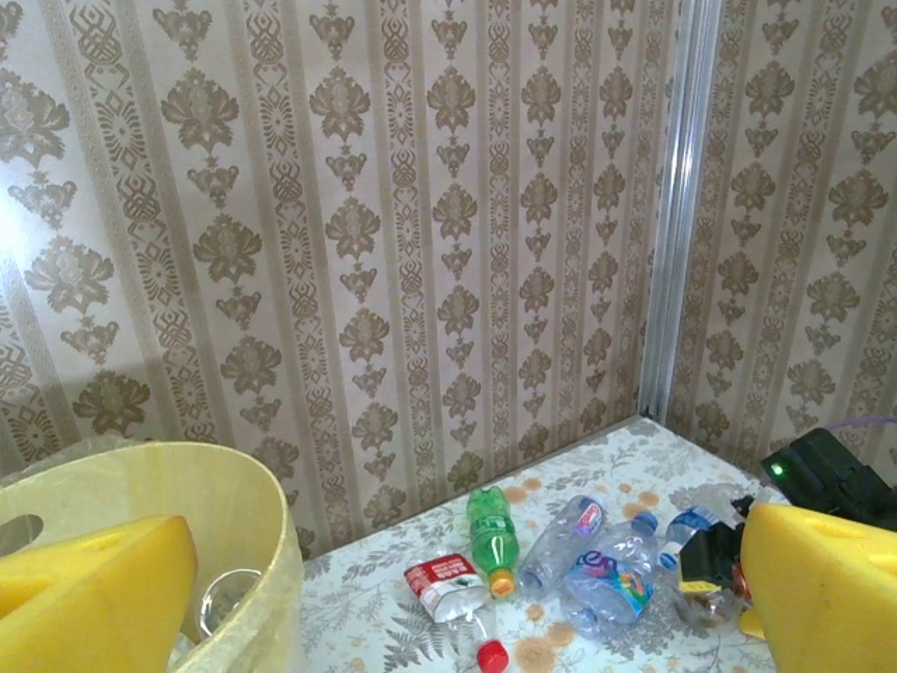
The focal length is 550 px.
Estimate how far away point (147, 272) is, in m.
0.536
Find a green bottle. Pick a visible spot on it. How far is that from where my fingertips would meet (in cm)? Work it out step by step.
Where the fingertips would meet: pixel (463, 537), depth ≈ 9.4 cm
Green bottle: pixel (496, 550), depth ≈ 67.7 cm
Forward = object depth − fingertip depth = 67.7 − 9.4 = 58.3 cm
Right of the fingertips ≈ 5.2 cm
Down from the fingertips ≈ 23.0 cm
Total distance = √(forward² + right² + down²) = √(58.3² + 5.2² + 23.0²) = 62.9 cm
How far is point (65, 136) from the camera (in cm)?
46.6
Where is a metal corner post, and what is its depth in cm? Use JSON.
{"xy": [693, 59], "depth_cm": 81.5}
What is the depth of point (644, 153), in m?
0.855
